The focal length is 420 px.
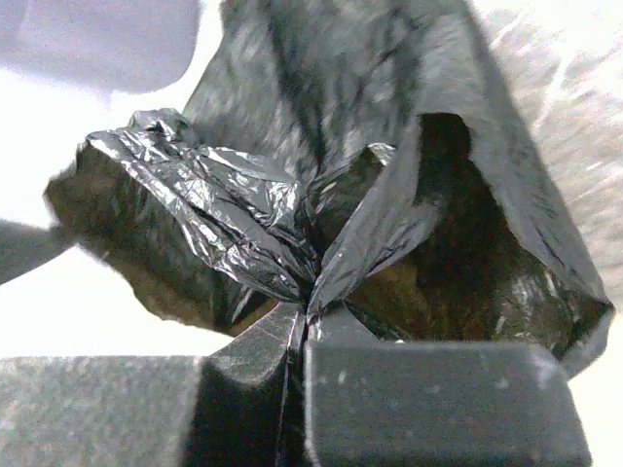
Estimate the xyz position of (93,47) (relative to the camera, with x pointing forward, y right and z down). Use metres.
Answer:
(0.515, -0.260, -0.224)

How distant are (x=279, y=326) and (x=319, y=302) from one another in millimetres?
20

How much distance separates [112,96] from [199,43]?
0.831ft

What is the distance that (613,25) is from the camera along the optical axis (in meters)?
0.288

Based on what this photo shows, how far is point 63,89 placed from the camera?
27.82 inches

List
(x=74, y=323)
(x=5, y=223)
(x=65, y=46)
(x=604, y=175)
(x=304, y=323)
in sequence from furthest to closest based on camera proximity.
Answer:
1. (x=74, y=323)
2. (x=65, y=46)
3. (x=604, y=175)
4. (x=5, y=223)
5. (x=304, y=323)

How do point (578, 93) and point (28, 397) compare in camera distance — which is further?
point (578, 93)

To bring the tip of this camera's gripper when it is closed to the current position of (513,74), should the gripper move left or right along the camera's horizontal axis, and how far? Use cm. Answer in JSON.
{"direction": "right", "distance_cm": 16.1}

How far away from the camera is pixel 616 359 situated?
28.2cm

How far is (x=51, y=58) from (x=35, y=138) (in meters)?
0.212

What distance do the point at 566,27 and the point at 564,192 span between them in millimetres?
125

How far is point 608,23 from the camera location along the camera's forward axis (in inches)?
11.40

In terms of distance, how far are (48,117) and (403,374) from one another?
809 mm

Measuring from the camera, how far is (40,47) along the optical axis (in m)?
0.487

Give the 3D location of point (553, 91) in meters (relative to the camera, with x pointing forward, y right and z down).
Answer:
(0.312, 0.186, -0.109)

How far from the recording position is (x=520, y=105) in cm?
32.6

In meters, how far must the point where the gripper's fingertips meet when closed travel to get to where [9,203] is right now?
0.683

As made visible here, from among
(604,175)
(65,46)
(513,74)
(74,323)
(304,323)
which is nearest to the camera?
(304,323)

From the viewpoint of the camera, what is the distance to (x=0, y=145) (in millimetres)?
643

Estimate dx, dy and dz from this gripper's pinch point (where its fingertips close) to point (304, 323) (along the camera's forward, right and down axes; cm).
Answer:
(-5.0, -0.4, 0.3)

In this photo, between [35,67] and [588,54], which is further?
[35,67]

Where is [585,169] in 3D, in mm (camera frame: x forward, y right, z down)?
(297, 201, -47)

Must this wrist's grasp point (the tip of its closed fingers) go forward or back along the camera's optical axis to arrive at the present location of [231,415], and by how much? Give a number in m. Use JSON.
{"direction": "back", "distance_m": 0.106}

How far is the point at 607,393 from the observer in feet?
0.934

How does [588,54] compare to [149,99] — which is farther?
[149,99]

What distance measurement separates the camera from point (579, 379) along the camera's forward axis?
296mm

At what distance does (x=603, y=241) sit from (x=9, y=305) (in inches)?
30.30
